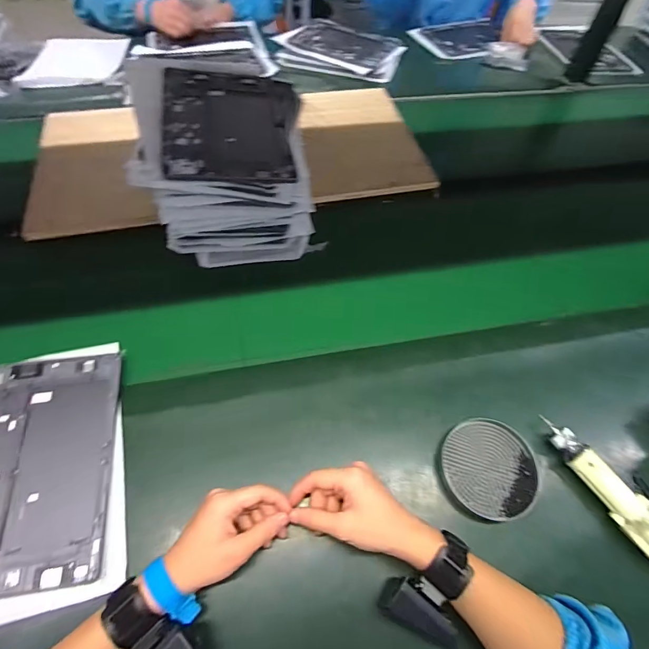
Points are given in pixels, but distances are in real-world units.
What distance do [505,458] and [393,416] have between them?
14.3 cm

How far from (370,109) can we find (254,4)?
63.5 cm

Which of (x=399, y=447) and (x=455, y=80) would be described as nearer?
(x=399, y=447)

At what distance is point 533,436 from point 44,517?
1.885 feet

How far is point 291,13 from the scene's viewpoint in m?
2.070

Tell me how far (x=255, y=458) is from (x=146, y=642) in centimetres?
19.7

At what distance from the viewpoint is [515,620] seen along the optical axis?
14.22 inches

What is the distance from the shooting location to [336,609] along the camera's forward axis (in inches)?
16.12

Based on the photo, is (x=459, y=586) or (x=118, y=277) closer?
(x=459, y=586)

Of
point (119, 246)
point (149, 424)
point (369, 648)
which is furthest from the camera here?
point (119, 246)

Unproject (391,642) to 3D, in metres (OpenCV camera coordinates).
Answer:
(0.069, 0.330, 0.405)

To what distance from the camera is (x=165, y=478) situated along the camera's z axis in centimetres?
45.8

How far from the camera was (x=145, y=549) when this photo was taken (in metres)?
0.414

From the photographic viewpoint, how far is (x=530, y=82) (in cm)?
96.0

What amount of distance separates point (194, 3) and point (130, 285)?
851mm

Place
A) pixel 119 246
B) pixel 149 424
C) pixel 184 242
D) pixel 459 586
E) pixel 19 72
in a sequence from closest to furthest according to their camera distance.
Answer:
pixel 459 586, pixel 149 424, pixel 184 242, pixel 119 246, pixel 19 72

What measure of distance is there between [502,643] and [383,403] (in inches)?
10.08

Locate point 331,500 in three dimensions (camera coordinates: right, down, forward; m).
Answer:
(0.007, 0.191, 0.423)

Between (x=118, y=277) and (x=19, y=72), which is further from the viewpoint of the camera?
(x=19, y=72)

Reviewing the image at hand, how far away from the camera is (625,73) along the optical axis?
101.4 cm

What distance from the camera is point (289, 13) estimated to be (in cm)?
206.7

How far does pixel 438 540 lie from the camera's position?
0.385 metres

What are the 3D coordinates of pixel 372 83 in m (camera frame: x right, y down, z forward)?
(0.114, -0.570, 0.922)
